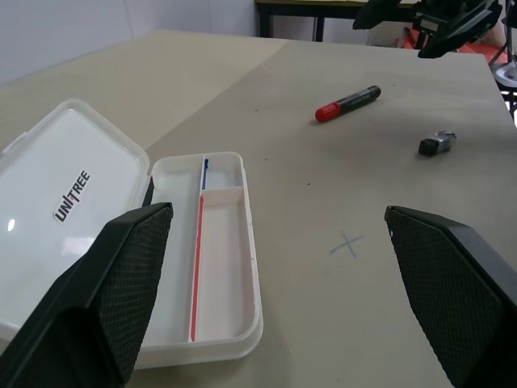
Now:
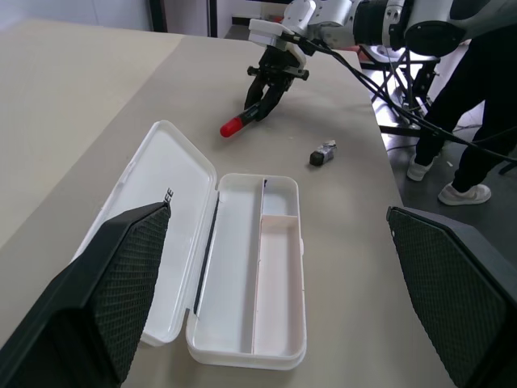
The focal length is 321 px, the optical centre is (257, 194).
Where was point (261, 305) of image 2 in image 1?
[203, 284]
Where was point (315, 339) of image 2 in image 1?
[273, 314]
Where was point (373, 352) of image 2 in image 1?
[346, 316]
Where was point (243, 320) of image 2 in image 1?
[180, 305]
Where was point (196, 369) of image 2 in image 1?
hidden
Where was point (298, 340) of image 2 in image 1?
[249, 315]
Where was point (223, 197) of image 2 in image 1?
[159, 182]
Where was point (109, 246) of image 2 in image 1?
on the gripper
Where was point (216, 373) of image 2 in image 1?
[145, 376]
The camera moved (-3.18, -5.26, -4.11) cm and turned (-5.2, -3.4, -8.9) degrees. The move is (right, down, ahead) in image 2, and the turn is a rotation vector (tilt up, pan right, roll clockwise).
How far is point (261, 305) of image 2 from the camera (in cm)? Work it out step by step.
Same point in image 1: (203, 284)
Lens distortion: small
Without the rotation = (203, 284) rotated by (5.2, 3.4, 8.9) degrees = (213, 245)
Disparity in y = 245 − 305 = -60 px
Pixels from centre = 245 − 194 = 51 px
Depth = (focal length × move down − pixels from centre × move ahead) ÷ disparity = (321 × (-5.26) − 51 × (-4.11)) ÷ (-60) = (-1688.46 − (-209.61)) ÷ (-60) = -1478.85 ÷ (-60) = 24.6 cm
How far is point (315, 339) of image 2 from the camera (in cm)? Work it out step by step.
Same point in image 1: (273, 314)
Lens distortion: small
Without the rotation = (273, 314) rotated by (5.2, 3.4, 8.9) degrees = (275, 285)
Disparity in y = 285 − 339 = -54 px
Pixels from centre = 285 − 194 = 91 px
Depth = (focal length × move down − pixels from centre × move ahead) ÷ disparity = (321 × (-5.26) − 91 × (-4.11)) ÷ (-54) = (-1688.46 − (-374.01)) ÷ (-54) = -1314.45 ÷ (-54) = 24.3 cm
